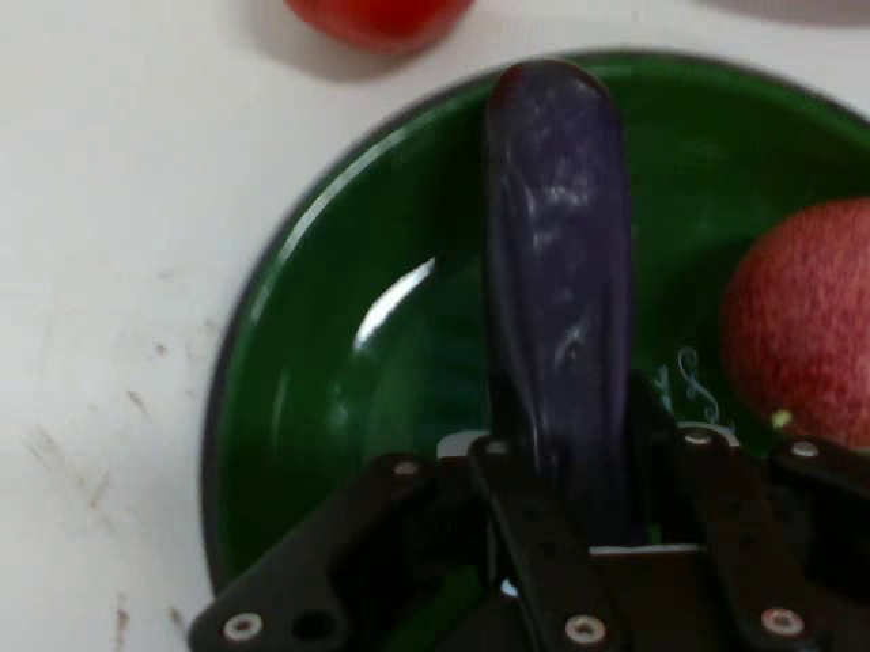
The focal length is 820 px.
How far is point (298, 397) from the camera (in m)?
0.232
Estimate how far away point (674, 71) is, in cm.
22.7
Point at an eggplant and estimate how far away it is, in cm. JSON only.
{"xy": [558, 272], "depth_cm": 18.0}
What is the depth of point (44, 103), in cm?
26.8
